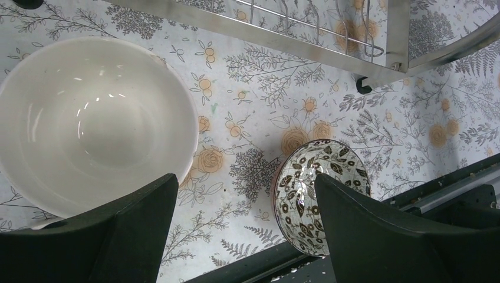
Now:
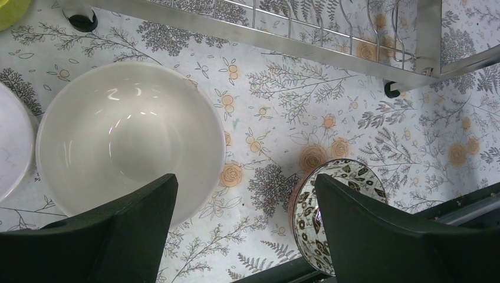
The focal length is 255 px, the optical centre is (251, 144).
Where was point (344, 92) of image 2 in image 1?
[324, 75]
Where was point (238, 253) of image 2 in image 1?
[221, 239]
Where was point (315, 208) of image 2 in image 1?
[298, 191]
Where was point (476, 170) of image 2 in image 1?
[455, 150]
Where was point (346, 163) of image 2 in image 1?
[327, 144]
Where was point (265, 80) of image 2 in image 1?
[243, 63]
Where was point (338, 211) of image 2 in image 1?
on the gripper
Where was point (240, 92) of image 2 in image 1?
[218, 76]
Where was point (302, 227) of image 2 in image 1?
[286, 211]
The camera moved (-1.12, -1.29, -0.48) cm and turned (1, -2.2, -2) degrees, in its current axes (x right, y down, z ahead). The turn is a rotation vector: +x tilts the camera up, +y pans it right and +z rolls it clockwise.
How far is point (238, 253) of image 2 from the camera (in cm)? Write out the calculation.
Same point in image 1: (221, 239)
Lens distortion: small
With the camera's turn undone = (221, 239) rotated by (-1, 2.2, 2) degrees = (227, 243)
Parallax in x = 227 − 238 = -11 px
Pixels from centre = 227 − 251 = -24 px
Depth = (focal length × move right − pixels from centre × move ahead) / parallax = (255 × (-1.12) − (-24) × (-0.48)) / (-11) = (-285.6 − 11.52) / (-11) = -297.12 / (-11) = 27.0 cm
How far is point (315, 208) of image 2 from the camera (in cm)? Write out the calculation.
Same point in image 1: (298, 191)
Lens distortion: small
With the camera's turn undone = (298, 191) rotated by (-1, 2.2, 2) degrees = (307, 198)
Parallax in y = 198 − 208 = -10 px
Pixels from centre = 198 − 144 = 54 px
Depth = (focal length × move down − pixels from centre × move ahead) / parallax = (255 × (-1.29) − 54 × (-0.48)) / (-10) = (-328.95 − (-25.92)) / (-10) = -303.03 / (-10) = 30.3 cm
